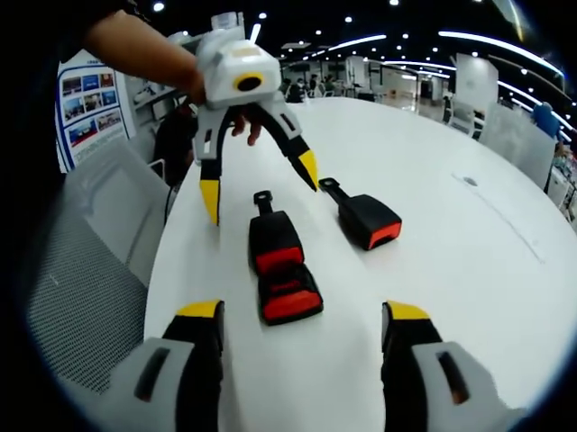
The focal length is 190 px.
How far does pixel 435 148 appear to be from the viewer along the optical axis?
0.426 m

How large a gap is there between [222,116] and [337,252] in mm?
194

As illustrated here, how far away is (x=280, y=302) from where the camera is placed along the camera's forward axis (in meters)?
0.134

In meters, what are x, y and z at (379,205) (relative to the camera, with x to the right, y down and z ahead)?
(0.096, -0.017, 0.204)

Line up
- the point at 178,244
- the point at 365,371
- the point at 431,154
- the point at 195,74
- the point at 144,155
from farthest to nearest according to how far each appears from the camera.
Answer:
the point at 144,155, the point at 431,154, the point at 178,244, the point at 195,74, the point at 365,371

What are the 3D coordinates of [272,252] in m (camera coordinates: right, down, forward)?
(-0.021, 0.029, 0.169)

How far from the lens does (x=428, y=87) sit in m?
3.512

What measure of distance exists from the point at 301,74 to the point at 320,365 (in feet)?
23.499

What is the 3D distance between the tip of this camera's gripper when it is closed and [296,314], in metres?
0.016

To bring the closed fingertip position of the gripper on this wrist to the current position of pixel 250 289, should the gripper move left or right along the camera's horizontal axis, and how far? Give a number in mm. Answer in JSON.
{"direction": "left", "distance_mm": 49}

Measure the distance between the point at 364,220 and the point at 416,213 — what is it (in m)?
0.108

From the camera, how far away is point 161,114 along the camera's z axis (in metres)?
2.054

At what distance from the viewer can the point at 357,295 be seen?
0.159 meters

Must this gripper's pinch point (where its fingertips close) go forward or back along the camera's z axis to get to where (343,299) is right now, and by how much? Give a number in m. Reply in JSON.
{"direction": "forward", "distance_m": 0.033}

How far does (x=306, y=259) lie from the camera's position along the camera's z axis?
19.7cm

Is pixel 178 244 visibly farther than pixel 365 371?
Yes

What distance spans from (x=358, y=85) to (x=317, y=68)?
152.6 cm

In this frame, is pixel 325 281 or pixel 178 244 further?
pixel 178 244

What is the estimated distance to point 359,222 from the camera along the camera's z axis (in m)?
0.190

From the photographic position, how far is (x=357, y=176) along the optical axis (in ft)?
1.032

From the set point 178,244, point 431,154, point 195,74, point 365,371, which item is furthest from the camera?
point 431,154

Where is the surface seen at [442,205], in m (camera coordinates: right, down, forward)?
(0.234, -0.024, 0.237)

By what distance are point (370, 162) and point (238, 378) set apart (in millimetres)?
404

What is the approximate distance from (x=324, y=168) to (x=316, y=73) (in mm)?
6726

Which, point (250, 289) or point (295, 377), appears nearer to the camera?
point (295, 377)

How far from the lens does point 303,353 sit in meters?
0.125

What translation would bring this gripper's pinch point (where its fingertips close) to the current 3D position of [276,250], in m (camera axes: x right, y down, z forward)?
(-0.021, -0.034, 0.044)
